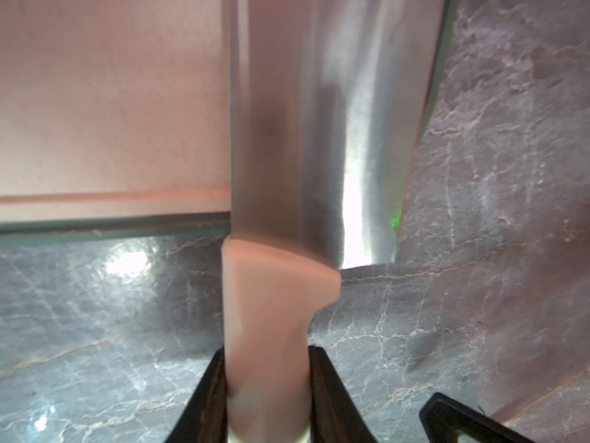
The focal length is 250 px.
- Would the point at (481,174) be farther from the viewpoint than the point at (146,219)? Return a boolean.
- True
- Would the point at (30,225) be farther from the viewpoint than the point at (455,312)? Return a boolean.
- False
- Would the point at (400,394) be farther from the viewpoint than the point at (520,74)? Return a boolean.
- True
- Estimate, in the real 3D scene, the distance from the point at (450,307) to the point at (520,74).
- 92 mm.
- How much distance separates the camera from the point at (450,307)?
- 127 mm.
